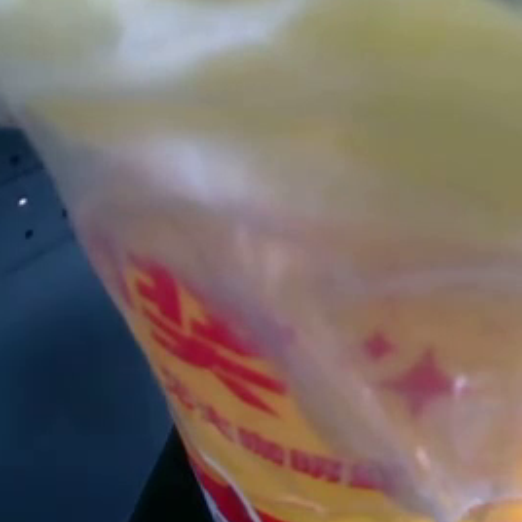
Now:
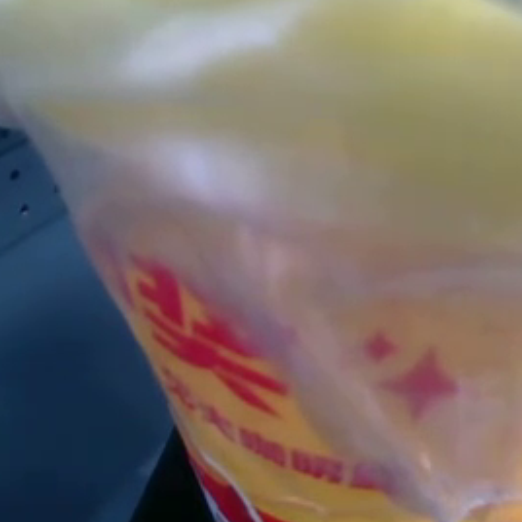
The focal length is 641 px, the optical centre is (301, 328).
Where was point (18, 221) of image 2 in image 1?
[21, 244]
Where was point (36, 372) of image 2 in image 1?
[33, 403]
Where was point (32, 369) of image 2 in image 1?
[29, 399]
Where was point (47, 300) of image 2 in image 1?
[47, 328]
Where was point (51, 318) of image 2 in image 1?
[51, 346]
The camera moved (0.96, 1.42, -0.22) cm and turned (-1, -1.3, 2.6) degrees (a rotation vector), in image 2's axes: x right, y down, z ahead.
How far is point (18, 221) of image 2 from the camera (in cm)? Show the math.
Same point in image 1: (21, 244)
Lens distortion: small
With the camera's turn undone = (21, 244) rotated by (1, 1.3, -2.6) degrees = (34, 246)
Parallax in y = 246 - 221 = 25 px
Pixels from centre = 246 - 328 = -82 px
Depth = (focal length * move down - pixels from centre * move ahead) / parallax = (641 * 1.42 - (-82) * (-0.22)) / 25 = (910.22 - 18.04) / 25 = 892.18 / 25 = 35.7 cm
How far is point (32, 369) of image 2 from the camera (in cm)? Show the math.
Same point in image 1: (29, 399)
Lens distortion: small
With the camera's turn undone = (29, 399) rotated by (1, 1.3, -2.6) degrees = (50, 399)
Parallax in y = 399 - 369 = 30 px
Pixels from centre = 399 - 328 = 71 px
Depth = (focal length * move down - pixels from centre * move ahead) / parallax = (641 * 1.42 - 71 * (-0.22)) / 30 = (910.22 - (-15.62)) / 30 = 925.84 / 30 = 30.9 cm
